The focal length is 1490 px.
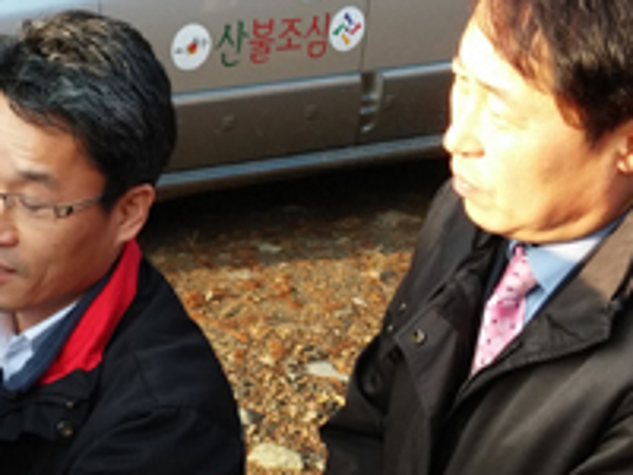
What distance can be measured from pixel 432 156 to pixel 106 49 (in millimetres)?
4782

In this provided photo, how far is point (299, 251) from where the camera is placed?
6057mm

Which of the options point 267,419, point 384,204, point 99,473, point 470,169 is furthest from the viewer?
point 384,204

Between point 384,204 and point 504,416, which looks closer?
point 504,416

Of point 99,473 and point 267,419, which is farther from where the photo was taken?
point 267,419

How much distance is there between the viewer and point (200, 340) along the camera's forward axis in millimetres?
1864

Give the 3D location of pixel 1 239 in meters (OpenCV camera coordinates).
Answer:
(-0.39, 0.00, 1.85)

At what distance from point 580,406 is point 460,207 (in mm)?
512

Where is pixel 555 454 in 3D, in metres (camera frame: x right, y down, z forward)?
(0.29, 0.27, 1.89)

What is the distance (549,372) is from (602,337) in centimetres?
9

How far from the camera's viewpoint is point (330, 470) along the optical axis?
2.36m

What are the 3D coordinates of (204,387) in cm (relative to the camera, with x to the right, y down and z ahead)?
(-13, 18, 180)

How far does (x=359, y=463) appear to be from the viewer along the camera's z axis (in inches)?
91.4

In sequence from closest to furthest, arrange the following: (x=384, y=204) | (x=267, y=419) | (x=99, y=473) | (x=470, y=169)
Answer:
(x=99, y=473), (x=470, y=169), (x=267, y=419), (x=384, y=204)

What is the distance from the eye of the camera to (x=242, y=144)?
5613mm

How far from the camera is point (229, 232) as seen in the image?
6.17 m

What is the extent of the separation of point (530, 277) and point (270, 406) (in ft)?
9.40

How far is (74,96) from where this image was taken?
184 centimetres

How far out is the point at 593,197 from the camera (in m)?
1.95

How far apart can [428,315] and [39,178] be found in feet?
1.91

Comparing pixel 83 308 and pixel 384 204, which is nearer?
pixel 83 308

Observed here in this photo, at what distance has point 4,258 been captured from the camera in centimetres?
186

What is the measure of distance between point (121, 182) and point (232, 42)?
357cm
